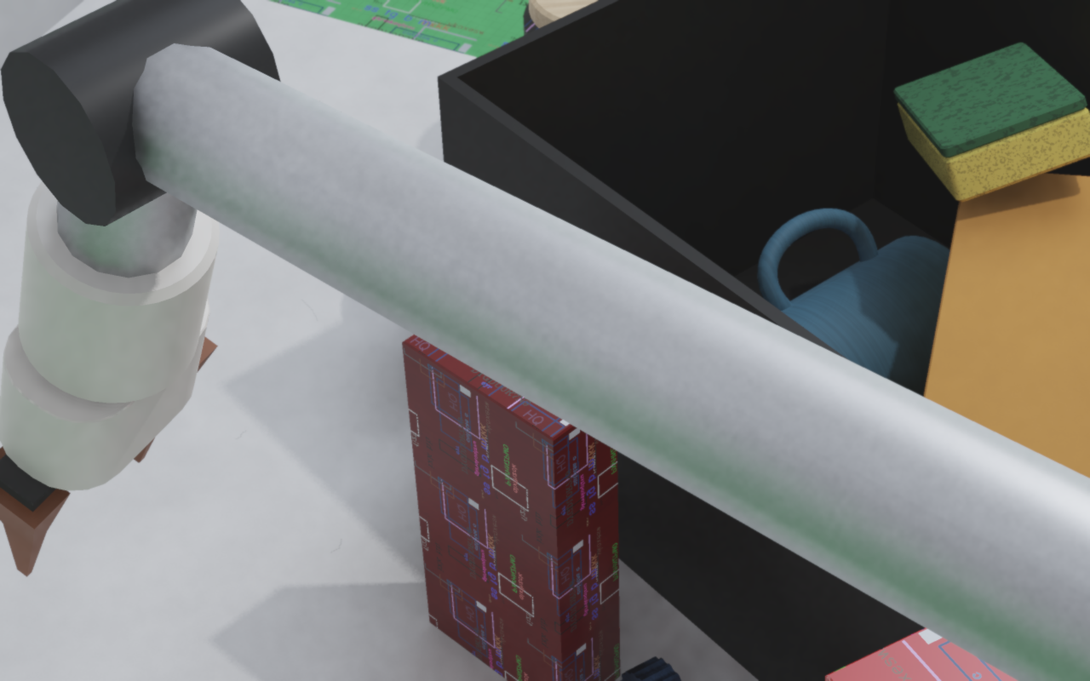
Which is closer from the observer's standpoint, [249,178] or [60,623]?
[249,178]

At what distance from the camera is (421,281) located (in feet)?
1.932

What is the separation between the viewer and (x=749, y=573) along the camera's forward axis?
99.5 centimetres

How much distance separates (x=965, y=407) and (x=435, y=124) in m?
0.520

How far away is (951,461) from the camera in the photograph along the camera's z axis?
1.595ft

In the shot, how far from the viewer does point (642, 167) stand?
1143mm

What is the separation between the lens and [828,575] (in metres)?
0.942

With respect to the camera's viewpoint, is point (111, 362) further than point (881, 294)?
No

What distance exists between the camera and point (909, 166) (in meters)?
1.255

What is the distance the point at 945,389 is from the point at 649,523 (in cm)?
17.3

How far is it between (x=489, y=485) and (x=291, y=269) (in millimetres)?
350

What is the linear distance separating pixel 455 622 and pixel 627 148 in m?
0.257

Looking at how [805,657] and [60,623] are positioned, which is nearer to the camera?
[805,657]

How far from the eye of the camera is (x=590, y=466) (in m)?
0.929

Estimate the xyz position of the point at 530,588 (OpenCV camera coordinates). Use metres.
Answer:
(-0.006, 0.108, 0.975)

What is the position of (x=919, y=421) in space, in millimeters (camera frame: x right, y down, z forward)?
(84, 18, 498)

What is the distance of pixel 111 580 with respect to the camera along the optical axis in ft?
3.586
